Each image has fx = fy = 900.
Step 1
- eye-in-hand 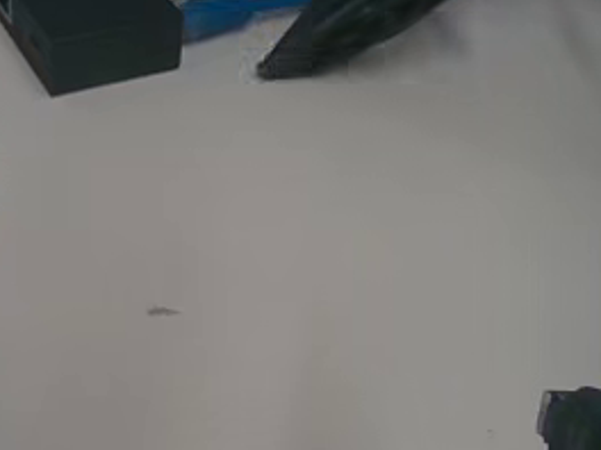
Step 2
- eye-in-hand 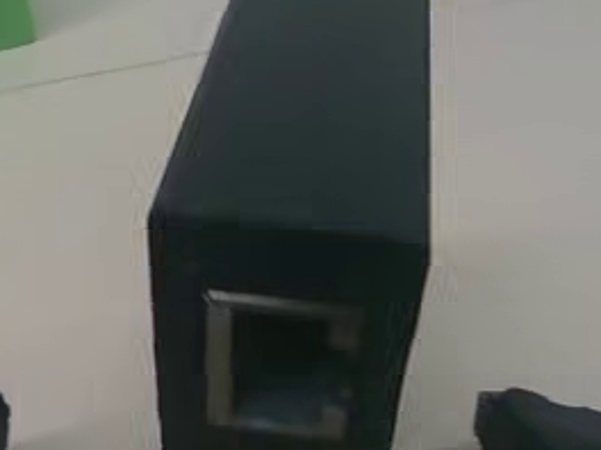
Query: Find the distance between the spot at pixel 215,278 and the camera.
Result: Approximately 2.7 in.
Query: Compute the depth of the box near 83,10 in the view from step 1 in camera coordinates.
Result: About 10.5 in.
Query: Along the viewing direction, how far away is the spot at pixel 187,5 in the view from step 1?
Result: 11.4 in.
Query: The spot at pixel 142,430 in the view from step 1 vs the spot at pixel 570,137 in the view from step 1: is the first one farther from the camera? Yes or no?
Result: No.
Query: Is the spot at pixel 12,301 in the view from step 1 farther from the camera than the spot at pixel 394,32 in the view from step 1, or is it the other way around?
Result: It would be the spot at pixel 394,32 in the view from step 1.
